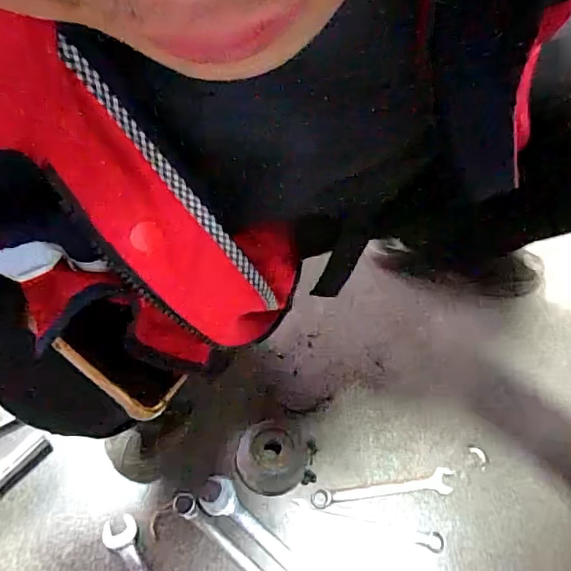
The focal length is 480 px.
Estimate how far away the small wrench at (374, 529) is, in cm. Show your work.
Opposite edges: (287, 513), (443, 550)
Actual size across the view ≈ 19.0 cm
Size in pixels = √((443 - 287)² + (550 - 513)²) = 160 px
Depth = focal length · actual size / size in pixels = 480 · 19.0 / 160 = 57.0 cm
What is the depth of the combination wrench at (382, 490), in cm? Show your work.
Opposite edges: (314, 492), (453, 475)
Actual size across the view ≈ 17.4 cm
Size in pixels = √((453 - 314)² + (492 - 475)²) = 140 px
Depth = focal length · actual size / size in pixels = 480 · 17.4 / 140 = 59.7 cm
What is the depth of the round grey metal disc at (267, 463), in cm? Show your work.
Opposite edges: (272, 420), (272, 496)
Actual size across the view ≈ 9.6 cm
Size in pixels = 496 - 420 = 76 px
Depth = focal length · actual size / size in pixels = 480 · 9.6 / 76 = 60.6 cm
